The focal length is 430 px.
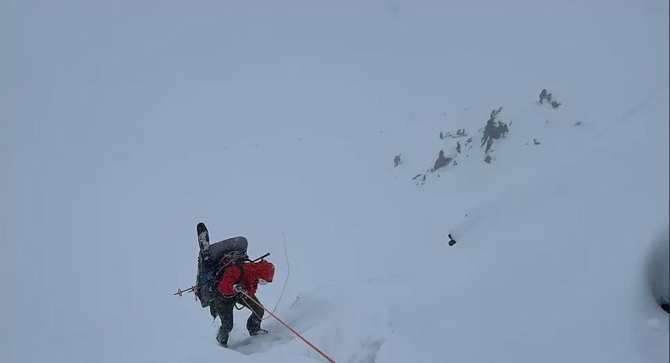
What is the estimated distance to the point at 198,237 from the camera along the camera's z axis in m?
6.41

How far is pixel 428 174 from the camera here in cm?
2966

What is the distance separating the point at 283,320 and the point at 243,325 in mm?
874

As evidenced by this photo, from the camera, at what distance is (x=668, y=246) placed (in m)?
3.45

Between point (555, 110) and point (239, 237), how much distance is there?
75.3 ft

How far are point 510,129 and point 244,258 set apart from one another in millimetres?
21542

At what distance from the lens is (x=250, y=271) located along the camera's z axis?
639 cm

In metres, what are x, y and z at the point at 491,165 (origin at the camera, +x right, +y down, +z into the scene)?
(8.41, -0.87, 23.17)

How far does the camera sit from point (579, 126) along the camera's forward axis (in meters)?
18.0

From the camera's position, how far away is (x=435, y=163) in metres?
29.6

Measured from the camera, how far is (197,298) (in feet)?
21.6

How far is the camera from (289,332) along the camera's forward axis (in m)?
6.75

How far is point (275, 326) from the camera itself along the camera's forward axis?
7.14 metres

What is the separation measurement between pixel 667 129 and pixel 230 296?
19.4 ft

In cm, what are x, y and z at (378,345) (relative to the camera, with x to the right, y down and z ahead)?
(54, 203, 534)

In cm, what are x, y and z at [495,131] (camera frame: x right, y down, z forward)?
(934, -294, 2512)
